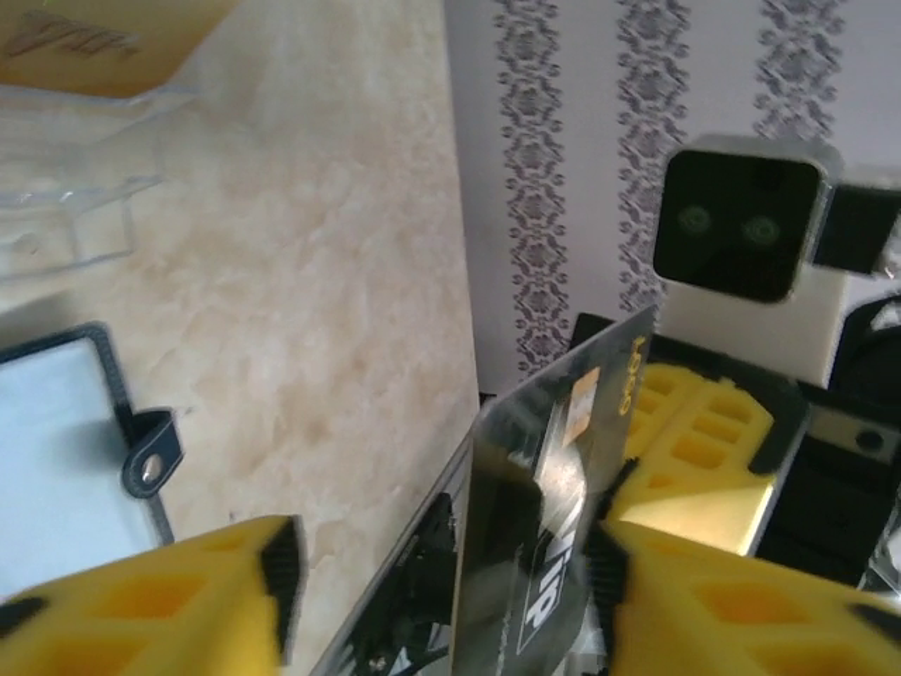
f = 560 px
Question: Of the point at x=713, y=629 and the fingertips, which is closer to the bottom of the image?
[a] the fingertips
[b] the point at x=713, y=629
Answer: [b] the point at x=713, y=629

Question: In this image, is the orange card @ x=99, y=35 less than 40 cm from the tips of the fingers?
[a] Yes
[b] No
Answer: [a] Yes

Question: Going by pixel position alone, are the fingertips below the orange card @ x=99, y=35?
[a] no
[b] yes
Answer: [b] yes

